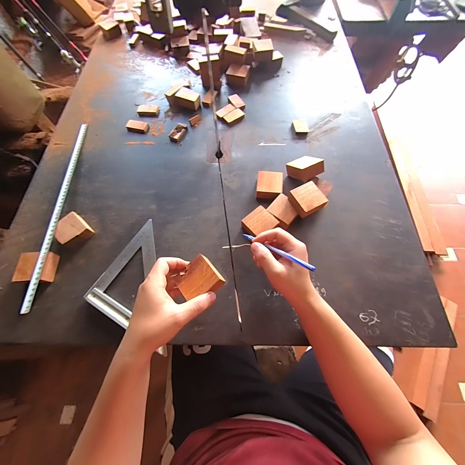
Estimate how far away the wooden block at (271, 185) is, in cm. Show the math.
Opposite edges: (269, 171), (269, 200)
Actual size: about 6.5 cm
Size in the image = 200 - 171 = 29 px
Focal length: about 210 px
Depth = focal length * actual size / size in the image = 210 * 6.5 / 29 = 47.1 cm
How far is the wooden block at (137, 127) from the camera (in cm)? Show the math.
Opposite edges: (125, 124), (149, 128)
Actual size: about 6.5 cm
Size in the image = sqrt((149 - 125)^2 + (128 - 124)^2) = 24 px
Depth = focal length * actual size / size in the image = 210 * 6.5 / 24 = 56.9 cm
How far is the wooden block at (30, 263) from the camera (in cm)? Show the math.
Opposite edges: (15, 267), (57, 267)
Actual size: about 8.3 cm
Size in the image = 57 - 15 = 42 px
Depth = focal length * actual size / size in the image = 210 * 8.3 / 42 = 41.5 cm
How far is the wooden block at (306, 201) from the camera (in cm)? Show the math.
Opposite edges: (293, 207), (321, 191)
Actual size: about 6.4 cm
Size in the image = sqrt((321 - 293)^2 + (207 - 191)^2) = 32 px
Depth = focal length * actual size / size in the image = 210 * 6.4 / 32 = 42.0 cm
